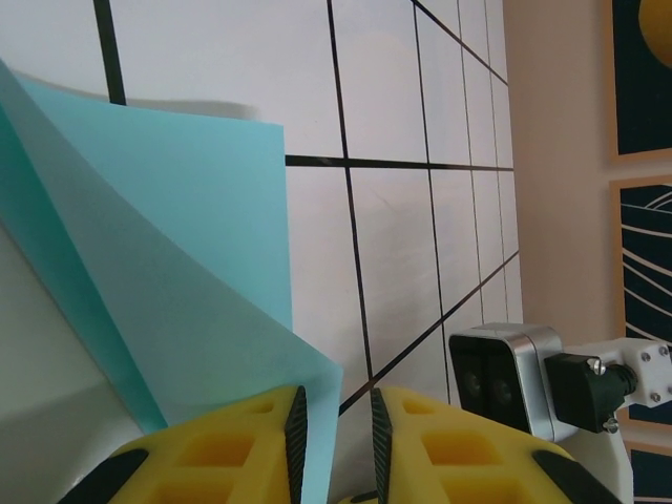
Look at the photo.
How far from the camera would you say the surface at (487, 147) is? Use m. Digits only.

0.398

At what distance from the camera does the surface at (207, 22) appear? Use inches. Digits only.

4.7

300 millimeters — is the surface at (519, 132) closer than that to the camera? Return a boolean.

False

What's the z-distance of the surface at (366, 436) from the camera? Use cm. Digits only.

18.7

